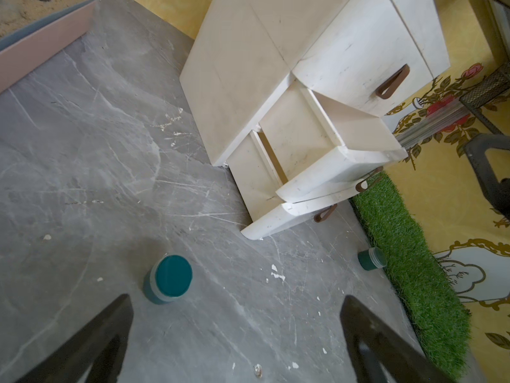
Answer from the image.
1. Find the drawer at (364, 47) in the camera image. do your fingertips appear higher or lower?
lower
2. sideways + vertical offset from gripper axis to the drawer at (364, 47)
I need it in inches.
4.5 inches right, 4.1 inches up
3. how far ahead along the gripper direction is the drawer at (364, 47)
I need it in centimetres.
15.3 centimetres
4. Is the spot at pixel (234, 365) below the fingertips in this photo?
yes
